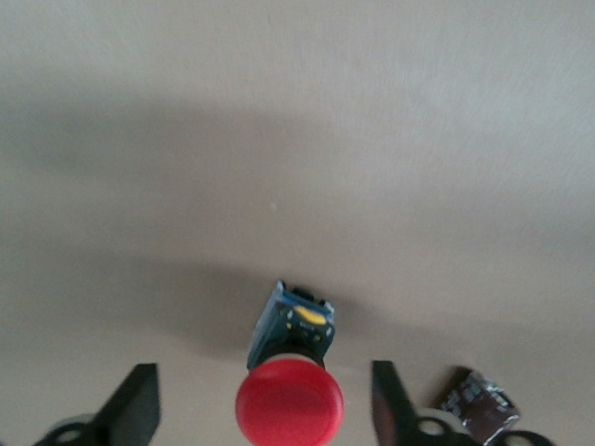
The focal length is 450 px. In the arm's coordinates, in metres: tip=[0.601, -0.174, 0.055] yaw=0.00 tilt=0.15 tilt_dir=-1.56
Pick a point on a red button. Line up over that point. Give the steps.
Red button: pixel (288, 406)
Spot straight below the gripper: (266, 379)
Error right in the image: about 0.008 m
Error up in the image: about -0.004 m
Image right, in the arm's axes = (cos(yaw), sin(yaw)) = (cos(0.00), sin(0.00)) = (1.000, 0.000)
Image up, in the arm's axes = (-sin(yaw), cos(yaw)) = (0.000, 1.000)
Move = error right * image right + error up * image up = 0.008 * (1.000, 0.000) + (-0.004) * (0.000, 1.000) = (0.008, -0.004) m
Target = tip + move = (0.601, -0.174) + (0.008, -0.004) = (0.609, -0.178) m
Length of the move = sqrt(0.008^2 + (-0.004)^2) = 0.009 m
Lined up before the move (within 0.02 m)? 0.009 < 0.02, so yes
